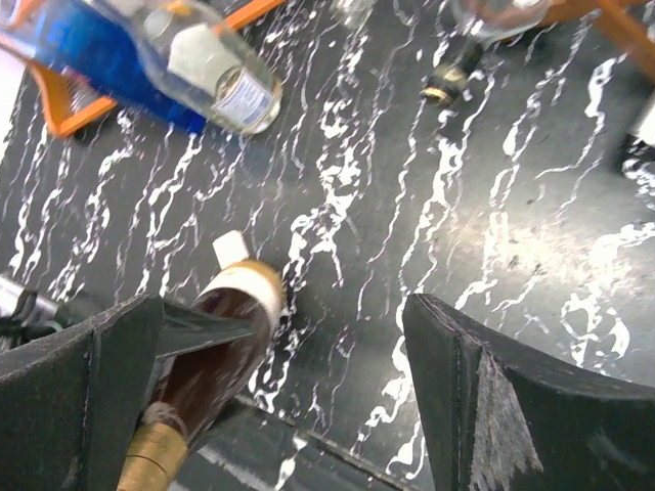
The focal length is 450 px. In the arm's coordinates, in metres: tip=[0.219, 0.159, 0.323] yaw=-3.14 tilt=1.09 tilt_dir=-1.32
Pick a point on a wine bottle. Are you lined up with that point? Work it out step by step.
Wine bottle: pixel (208, 373)
Going straight down, the gripper lands at: (430, 314)
Offset right in the image ~ -0.106 m
Offset up in the image ~ -0.039 m
Image right, in the arm's axes = (cos(yaw), sin(yaw)) = (cos(-3.14), sin(-3.14)) = (-1.000, -0.002)
Image up, in the arm's axes = (-sin(yaw), cos(yaw)) = (0.002, -1.000)
Move = offset right * image right + offset up * image up = -0.106 * (-1.000, -0.002) + (-0.039) * (0.002, -1.000) = (0.106, 0.039) m
Goal = tip + move = (0.219, 0.159) + (0.106, 0.039) = (0.325, 0.198) m
Distance to move = sqrt(0.106**2 + 0.039**2) = 0.113 m
Lined up (within 0.02 m)? 0.113 >= 0.02, so no
